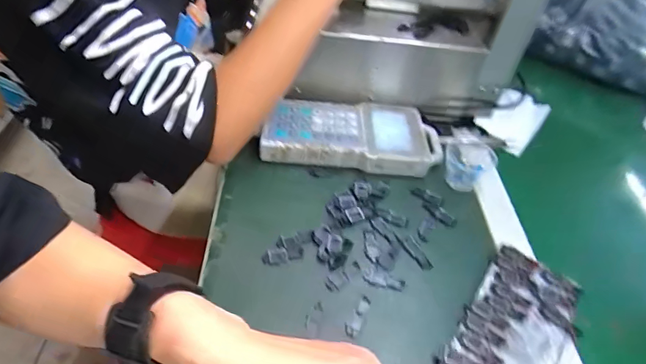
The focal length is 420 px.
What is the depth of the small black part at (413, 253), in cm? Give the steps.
Edge pixels: (396, 233), (426, 270)
Real size ≈ 4.9 cm
Size in pixels = √((426 − 396)² + (270 − 233)²) = 48 px
Depth = focal length × real size / size in pixels = 420 × 4.9 / 48 = 42.9 cm
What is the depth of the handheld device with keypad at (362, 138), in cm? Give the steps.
Edge pixels: (262, 128), (442, 148)
Real size ≈ 23.1 cm
Size in pixels = √((442 − 262)² + (148 − 128)²) = 181 px
Depth = focal length × real size / size in pixels = 420 × 23.1 / 181 = 53.6 cm
